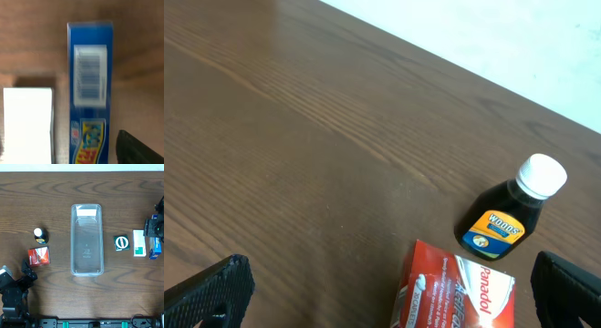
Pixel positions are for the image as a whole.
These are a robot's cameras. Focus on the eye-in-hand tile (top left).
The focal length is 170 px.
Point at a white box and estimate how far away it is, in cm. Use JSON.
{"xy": [28, 129], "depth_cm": 17.5}
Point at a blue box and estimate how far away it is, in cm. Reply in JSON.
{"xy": [90, 92], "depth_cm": 9.7}
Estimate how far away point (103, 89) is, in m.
0.096
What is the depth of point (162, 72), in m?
0.195
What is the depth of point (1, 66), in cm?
20.6
